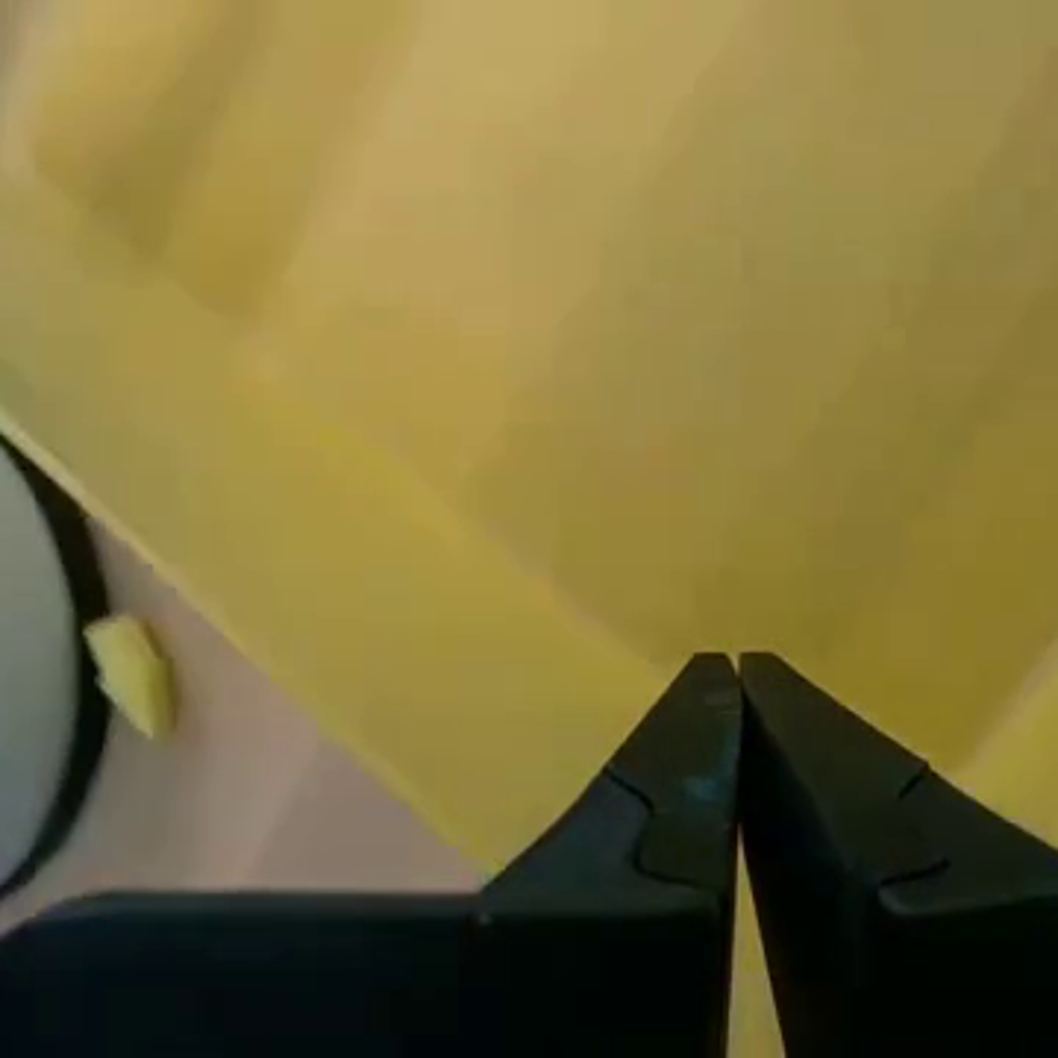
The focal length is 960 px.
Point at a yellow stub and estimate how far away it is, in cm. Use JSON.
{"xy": [133, 674], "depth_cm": 18.5}
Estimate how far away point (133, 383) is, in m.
0.170
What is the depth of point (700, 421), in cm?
15.8
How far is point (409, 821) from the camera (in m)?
0.173
